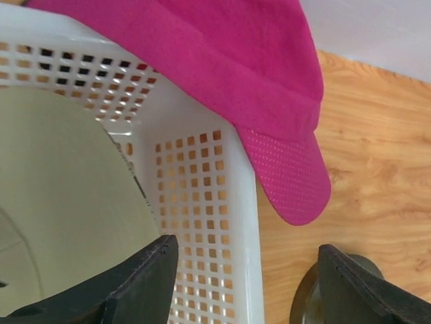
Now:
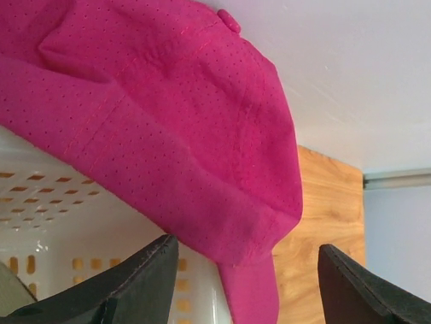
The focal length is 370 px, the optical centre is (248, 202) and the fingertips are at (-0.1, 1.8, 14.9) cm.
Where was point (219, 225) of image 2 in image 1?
[230, 92]
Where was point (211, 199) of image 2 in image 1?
[220, 72]
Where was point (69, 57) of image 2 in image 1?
out of view
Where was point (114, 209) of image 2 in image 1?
[171, 94]
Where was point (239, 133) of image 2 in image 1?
[262, 32]
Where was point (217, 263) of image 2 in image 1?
[233, 124]
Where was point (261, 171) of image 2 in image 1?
[283, 61]
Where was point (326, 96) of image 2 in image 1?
[382, 4]
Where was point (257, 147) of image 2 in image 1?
[277, 42]
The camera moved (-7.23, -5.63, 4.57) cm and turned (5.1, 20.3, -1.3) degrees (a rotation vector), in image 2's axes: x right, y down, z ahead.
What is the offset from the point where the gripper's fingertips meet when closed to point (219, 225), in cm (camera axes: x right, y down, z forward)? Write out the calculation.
Match in image 1: (230, 92)
Lens distortion: small
Corrected for the turn = (230, 92) rotated by (-5.1, -20.3, 1.3) degrees = (95, 118)
Shift in x = 95 - 219 = -124 px
Pixels from centre = 95 - 248 = -153 px
Depth = (focal length × move right - pixels from centre × move ahead) / shift = (370 × (-7.23) - (-153) × 4.57) / (-124) = (-2675.1 - (-699.21)) / (-124) = -1975.89 / (-124) = 15.9 cm
Right of the camera = (x - centre x) × depth / focal length = (219 - 248) × 15.9 / 370 = -1.2 cm
Down from the camera = (y - centre y) × depth / focal length = (225 - 202) × 15.9 / 370 = 1.0 cm
From the fingertips = (right, down, depth) - fingertips = (-1.2, 1.0, 15.9) - (-0.1, 1.8, 14.9) = (-1.1, -0.8, 1.0) cm
Between the fingers? maybe
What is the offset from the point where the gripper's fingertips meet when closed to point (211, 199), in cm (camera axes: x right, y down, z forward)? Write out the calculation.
Match in image 1: (220, 72)
Lens distortion: small
Corrected for the turn = (220, 72) rotated by (-5.1, -20.3, 1.3) degrees = (84, 96)
Shift in x = 84 - 211 = -127 px
Pixels from centre = 84 - 248 = -164 px
Depth = (focal length × move right - pixels from centre × move ahead) / shift = (370 × (-7.23) - (-164) × 4.57) / (-127) = (-2675.1 - (-749.48)) / (-127) = -1925.62 / (-127) = 15.2 cm
Right of the camera = (x - centre x) × depth / focal length = (211 - 248) × 15.2 / 370 = -1.5 cm
Down from the camera = (y - centre y) × depth / focal length = (199 - 202) × 15.2 / 370 = -0.1 cm
From the fingertips = (right, down, depth) - fingertips = (-1.5, -0.1, 15.2) - (-0.1, 1.8, 14.9) = (-1.4, -1.9, 0.3) cm
Between the fingers? no
